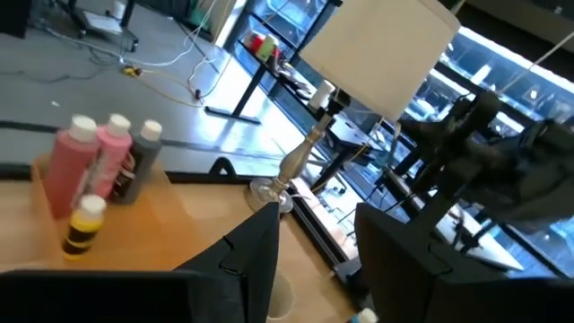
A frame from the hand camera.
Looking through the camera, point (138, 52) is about 316.1 cm away.
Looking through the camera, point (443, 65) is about 364.3 cm away.
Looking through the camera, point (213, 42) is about 496.4 cm away.
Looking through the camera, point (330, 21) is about 56.3 cm away.
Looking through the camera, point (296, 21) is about 421.5 cm away.
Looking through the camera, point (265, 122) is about 378.1 cm away.
